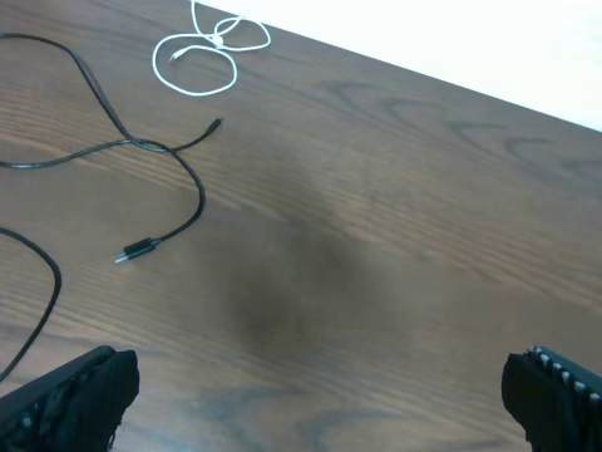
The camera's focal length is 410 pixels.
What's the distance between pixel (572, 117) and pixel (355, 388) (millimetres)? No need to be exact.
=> 595
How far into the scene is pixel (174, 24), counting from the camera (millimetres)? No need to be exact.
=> 631
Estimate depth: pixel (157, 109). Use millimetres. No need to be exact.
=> 546
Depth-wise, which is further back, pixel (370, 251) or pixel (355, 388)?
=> pixel (370, 251)
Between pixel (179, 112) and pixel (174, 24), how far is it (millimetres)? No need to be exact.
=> 179
